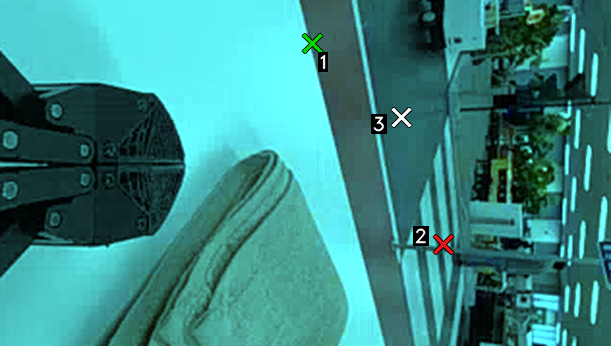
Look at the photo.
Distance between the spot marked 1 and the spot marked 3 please 1.91 metres.
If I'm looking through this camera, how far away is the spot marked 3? 3.97 metres.
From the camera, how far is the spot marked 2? 5.76 metres.
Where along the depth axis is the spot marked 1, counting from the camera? 2.28 metres.
